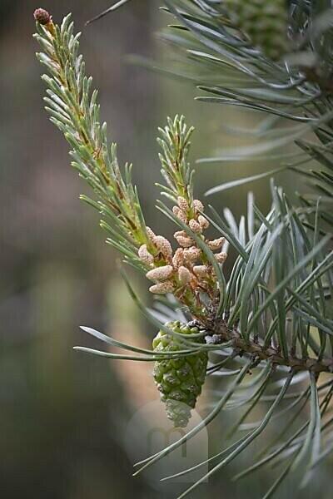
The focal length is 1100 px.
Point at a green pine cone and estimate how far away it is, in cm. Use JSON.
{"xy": [179, 374], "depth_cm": 40.8}
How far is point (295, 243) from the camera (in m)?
0.408
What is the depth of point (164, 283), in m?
0.398
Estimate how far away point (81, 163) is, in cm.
39.6
